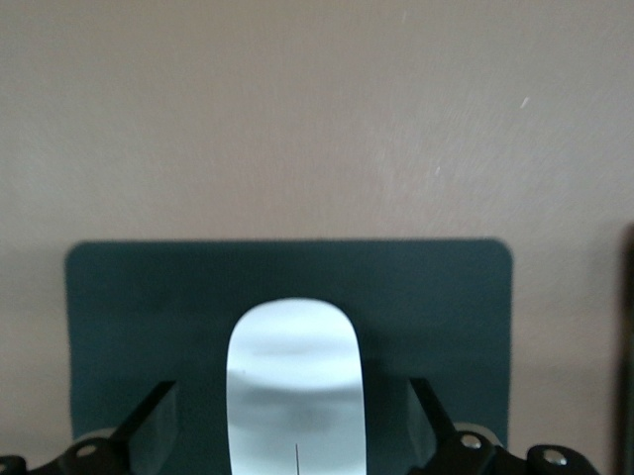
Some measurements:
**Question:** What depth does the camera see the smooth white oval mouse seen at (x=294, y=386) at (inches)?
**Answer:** Roughly 6.4 inches.

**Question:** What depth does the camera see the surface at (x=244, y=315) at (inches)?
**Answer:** Roughly 7.0 inches.

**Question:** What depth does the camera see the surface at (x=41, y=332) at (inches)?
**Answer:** Roughly 7.0 inches.

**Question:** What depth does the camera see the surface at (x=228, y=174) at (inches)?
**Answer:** Roughly 6.8 inches.

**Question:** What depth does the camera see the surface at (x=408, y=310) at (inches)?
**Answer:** Roughly 7.0 inches.

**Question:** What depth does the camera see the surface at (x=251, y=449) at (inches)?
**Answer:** Roughly 6.4 inches.

